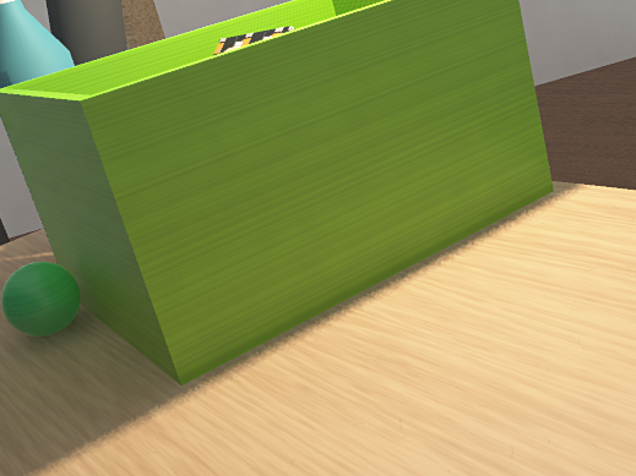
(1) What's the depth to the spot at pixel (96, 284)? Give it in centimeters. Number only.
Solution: 75.1
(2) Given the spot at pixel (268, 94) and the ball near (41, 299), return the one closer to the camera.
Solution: spot at pixel (268, 94)
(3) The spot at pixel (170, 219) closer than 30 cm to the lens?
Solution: No
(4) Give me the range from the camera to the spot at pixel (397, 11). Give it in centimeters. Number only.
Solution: 67.7
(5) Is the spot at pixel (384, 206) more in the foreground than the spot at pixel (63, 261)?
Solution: Yes
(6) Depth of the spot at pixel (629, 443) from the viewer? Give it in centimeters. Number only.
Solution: 43.7
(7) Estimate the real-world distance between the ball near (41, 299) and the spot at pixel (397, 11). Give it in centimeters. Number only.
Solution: 39.9
